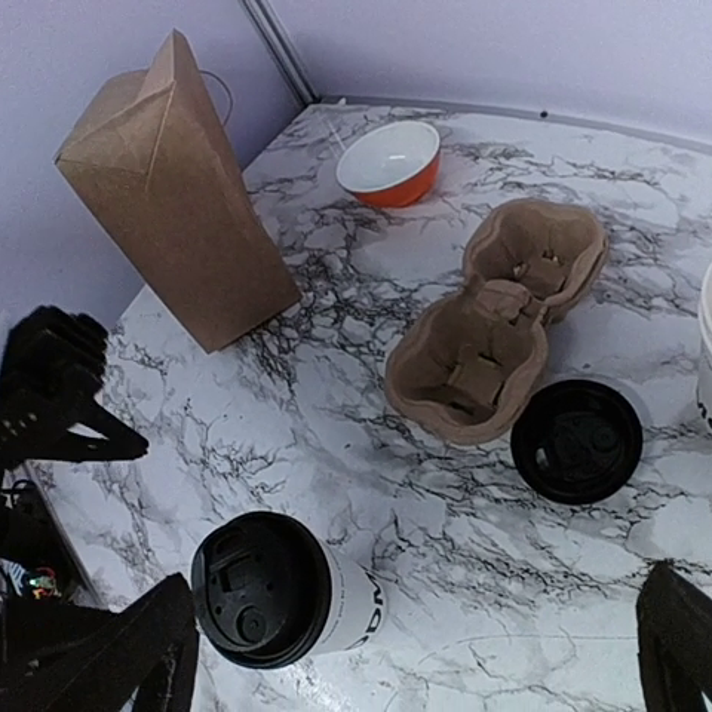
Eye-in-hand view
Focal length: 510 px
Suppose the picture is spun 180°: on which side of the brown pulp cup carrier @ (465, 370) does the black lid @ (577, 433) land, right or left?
left
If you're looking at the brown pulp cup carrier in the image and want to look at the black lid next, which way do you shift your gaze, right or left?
right
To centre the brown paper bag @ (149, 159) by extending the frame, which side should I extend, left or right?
left
